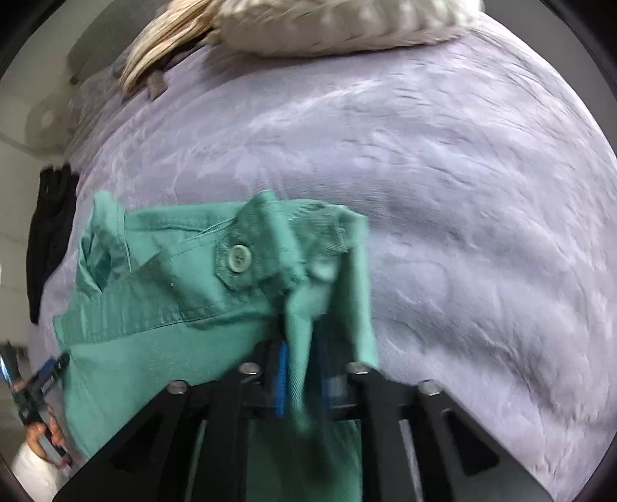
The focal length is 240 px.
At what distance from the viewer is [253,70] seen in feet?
0.694

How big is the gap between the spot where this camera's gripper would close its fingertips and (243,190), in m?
0.102

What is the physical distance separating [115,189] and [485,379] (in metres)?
0.443

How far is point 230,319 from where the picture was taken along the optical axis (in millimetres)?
121

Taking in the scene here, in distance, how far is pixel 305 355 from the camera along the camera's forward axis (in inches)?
4.00

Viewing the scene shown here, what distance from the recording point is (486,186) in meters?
0.117

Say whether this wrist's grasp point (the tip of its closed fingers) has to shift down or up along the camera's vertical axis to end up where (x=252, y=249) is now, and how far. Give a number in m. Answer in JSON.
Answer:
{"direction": "up", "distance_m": 0.043}

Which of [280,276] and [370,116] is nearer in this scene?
[280,276]

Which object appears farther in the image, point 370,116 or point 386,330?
point 370,116

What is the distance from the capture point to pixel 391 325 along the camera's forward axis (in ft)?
0.388

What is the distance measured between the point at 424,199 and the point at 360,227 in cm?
5.0

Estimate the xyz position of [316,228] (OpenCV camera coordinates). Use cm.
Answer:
(0.5, -1.6, 11.1)

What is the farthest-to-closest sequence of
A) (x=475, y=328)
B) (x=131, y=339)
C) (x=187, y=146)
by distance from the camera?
1. (x=187, y=146)
2. (x=131, y=339)
3. (x=475, y=328)

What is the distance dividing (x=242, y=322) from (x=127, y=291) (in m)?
0.099

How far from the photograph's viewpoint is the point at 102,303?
5.56 inches

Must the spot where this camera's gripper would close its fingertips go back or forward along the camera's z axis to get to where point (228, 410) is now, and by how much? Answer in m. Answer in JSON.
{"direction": "back", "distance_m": 0.070}

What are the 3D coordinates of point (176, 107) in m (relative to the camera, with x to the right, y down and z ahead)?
(-0.183, -0.220, 0.247)

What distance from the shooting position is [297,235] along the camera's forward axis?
115 millimetres

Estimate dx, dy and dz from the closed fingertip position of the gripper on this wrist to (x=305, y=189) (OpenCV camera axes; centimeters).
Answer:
(-0.1, -8.3, 1.7)

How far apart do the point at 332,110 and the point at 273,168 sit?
0.231 feet

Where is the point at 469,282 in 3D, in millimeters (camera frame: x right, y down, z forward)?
(89, 10, 106)

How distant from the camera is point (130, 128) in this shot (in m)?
0.293

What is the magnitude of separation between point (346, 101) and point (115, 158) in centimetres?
38.9

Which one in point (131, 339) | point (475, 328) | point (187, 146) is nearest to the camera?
point (475, 328)

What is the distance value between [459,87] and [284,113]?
0.166 m

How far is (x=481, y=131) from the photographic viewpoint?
12.5 centimetres
